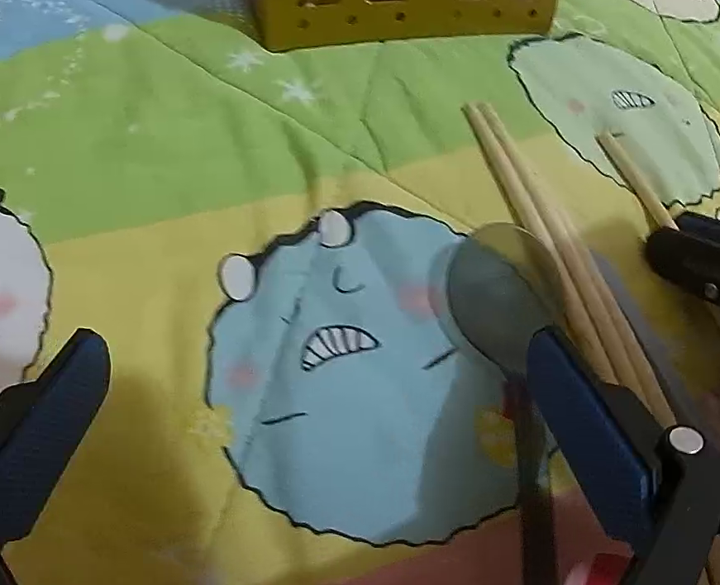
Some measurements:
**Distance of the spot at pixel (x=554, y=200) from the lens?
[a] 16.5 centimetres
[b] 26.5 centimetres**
[a] 16.5 centimetres

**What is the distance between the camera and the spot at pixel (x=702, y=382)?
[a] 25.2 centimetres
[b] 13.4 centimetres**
[b] 13.4 centimetres

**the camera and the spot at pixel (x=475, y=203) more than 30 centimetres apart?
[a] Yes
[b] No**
[b] No

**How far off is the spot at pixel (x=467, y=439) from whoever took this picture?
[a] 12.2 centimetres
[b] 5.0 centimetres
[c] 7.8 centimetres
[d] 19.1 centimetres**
[a] 12.2 centimetres

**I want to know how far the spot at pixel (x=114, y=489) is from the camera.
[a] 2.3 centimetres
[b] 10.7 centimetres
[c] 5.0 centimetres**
[b] 10.7 centimetres

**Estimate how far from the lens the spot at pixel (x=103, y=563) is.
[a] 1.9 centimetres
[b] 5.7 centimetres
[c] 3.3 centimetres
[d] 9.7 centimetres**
[d] 9.7 centimetres

